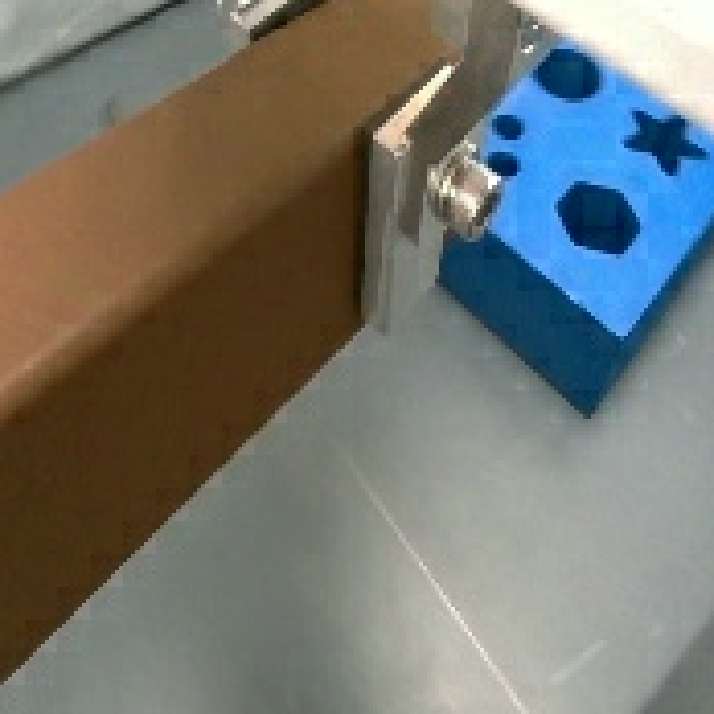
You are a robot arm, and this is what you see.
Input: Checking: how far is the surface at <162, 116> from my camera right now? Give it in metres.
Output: 0.115
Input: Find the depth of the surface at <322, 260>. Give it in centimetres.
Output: 12.2
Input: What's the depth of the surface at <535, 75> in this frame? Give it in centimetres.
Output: 42.2
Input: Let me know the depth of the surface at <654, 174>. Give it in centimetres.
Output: 36.0
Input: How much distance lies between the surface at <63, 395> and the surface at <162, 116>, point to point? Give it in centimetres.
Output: 4.6
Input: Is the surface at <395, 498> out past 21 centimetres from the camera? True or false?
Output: True.
